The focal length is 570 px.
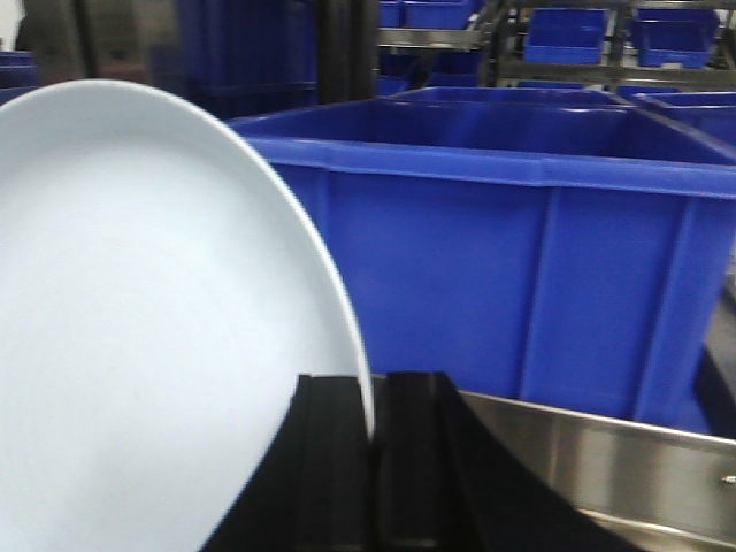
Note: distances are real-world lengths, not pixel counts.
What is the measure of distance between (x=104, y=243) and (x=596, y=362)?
289 mm

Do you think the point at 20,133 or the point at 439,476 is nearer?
the point at 439,476

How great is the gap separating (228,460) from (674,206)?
0.255m

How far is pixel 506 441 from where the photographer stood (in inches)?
13.96

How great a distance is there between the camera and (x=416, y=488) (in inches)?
3.24

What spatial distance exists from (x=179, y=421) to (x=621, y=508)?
310 millimetres

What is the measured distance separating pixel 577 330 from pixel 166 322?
0.259 m

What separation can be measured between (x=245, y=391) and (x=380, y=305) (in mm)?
229

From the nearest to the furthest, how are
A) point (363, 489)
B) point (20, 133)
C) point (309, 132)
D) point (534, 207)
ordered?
point (363, 489) → point (20, 133) → point (534, 207) → point (309, 132)

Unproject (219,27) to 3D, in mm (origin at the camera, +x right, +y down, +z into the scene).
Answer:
(-185, -289, 716)

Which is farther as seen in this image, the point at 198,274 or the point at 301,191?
the point at 301,191

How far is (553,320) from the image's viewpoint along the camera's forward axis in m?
0.334

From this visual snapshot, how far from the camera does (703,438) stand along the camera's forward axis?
1.056 feet

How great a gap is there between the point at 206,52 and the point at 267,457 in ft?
2.330

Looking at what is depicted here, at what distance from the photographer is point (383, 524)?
0.256ft

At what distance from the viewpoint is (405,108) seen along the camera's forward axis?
0.747 metres

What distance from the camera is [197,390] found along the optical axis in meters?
0.141

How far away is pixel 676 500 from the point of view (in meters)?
0.337

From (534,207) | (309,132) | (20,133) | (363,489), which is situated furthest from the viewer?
(309,132)

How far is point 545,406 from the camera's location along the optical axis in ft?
1.130

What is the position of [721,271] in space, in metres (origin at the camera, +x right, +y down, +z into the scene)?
(0.188, 0.008, 0.302)

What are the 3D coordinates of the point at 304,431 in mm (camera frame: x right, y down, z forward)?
(-10, 28, 90)

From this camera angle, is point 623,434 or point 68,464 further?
point 623,434
